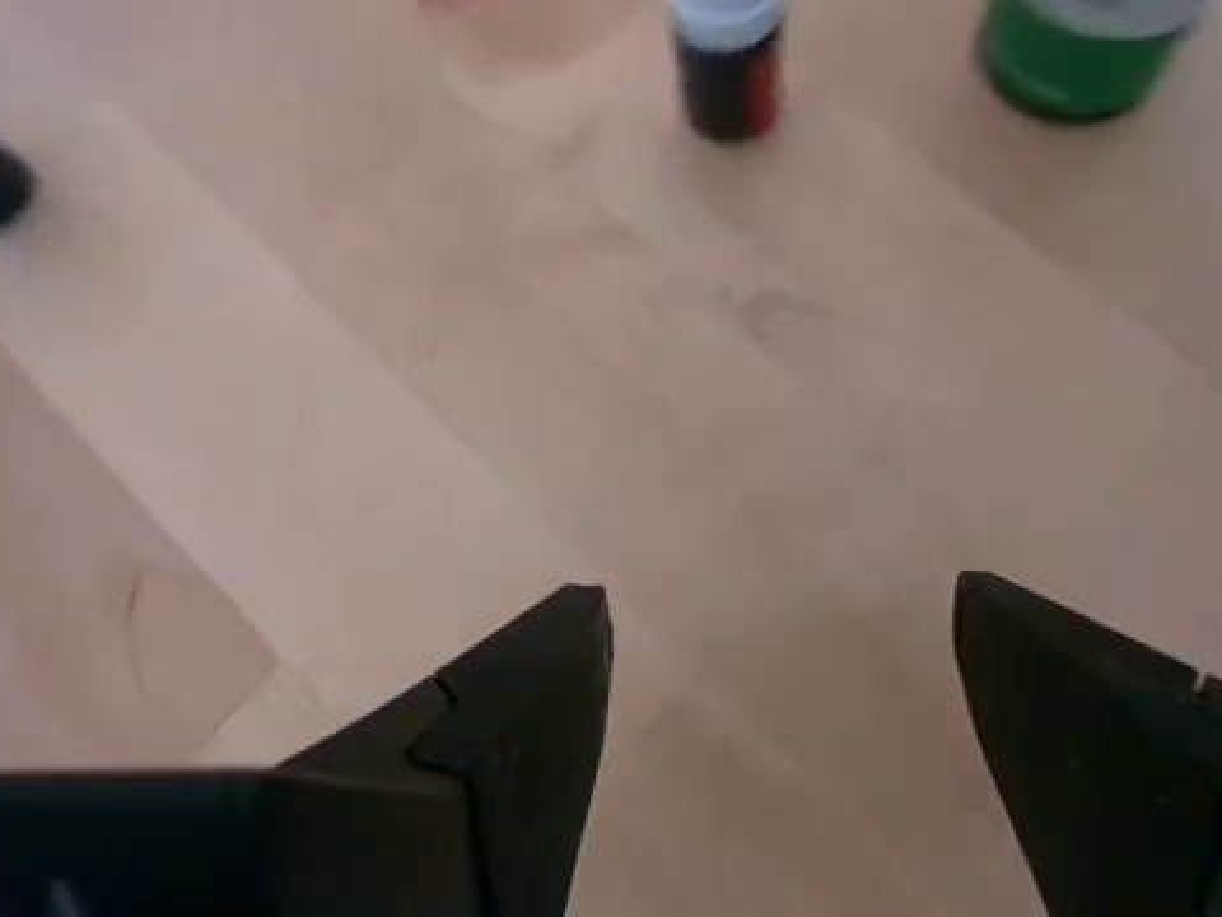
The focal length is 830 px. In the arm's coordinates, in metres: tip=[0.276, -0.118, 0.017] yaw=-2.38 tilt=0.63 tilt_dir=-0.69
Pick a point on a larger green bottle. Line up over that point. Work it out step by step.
Larger green bottle: pixel (1073, 52)
Going straight down, the gripper lands at: (788, 618)
Offset right in the picture ≈ 0.049 m
Offset up in the picture ≈ 0.090 m
Picture right, in the arm's axes = (cos(yaw), sin(yaw)) = (cos(-2.38), sin(-2.38)) = (-0.724, -0.690)
Picture up, in the arm's axes = (-sin(yaw), cos(yaw)) = (0.690, -0.724)
Move = offset right × picture right + offset up × picture up = 0.049 × (-0.724, -0.690) + 0.090 × (0.690, -0.724) = (0.027, -0.099) m
New position = tip + move = (0.276, -0.118) + (0.027, -0.099) = (0.303, -0.217) m
Distance to move = √(0.027² + (-0.099)²) = 0.103 m
Lined up before moving (within 0.02 m)? 0.103 ≥ 0.02, so no
